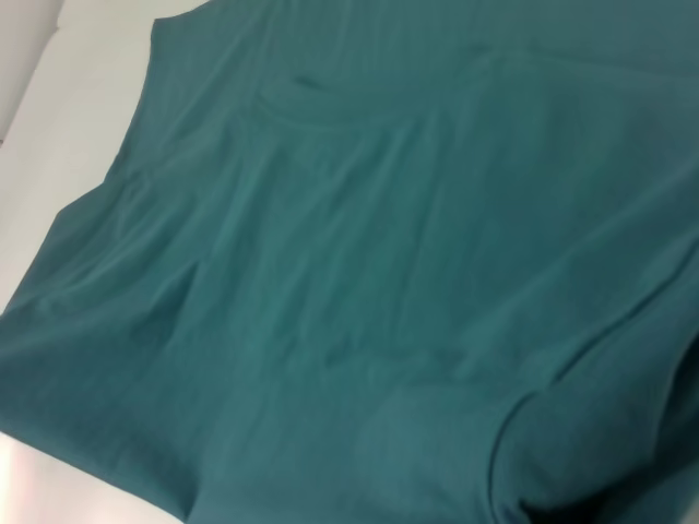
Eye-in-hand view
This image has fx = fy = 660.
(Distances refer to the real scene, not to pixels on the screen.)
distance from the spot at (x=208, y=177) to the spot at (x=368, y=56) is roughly 6 inches
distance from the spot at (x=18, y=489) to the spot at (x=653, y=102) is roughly 20 inches
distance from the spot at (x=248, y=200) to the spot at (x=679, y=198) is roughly 10 inches
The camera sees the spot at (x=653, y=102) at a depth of 11 inches.
